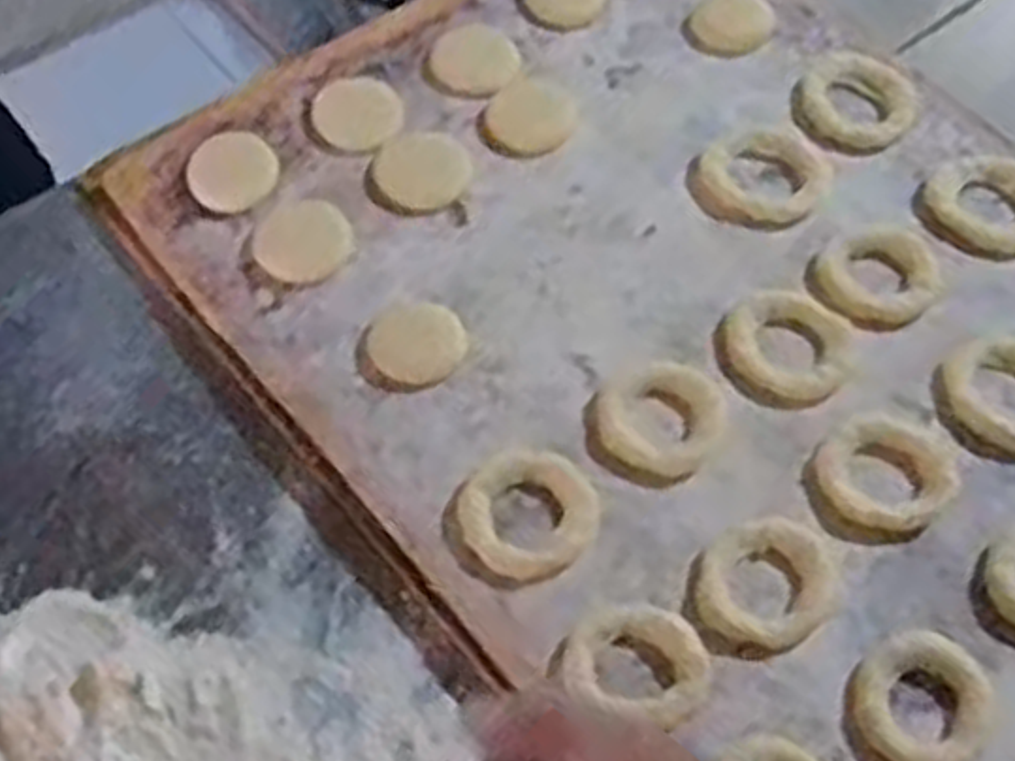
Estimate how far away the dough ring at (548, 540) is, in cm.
59.8
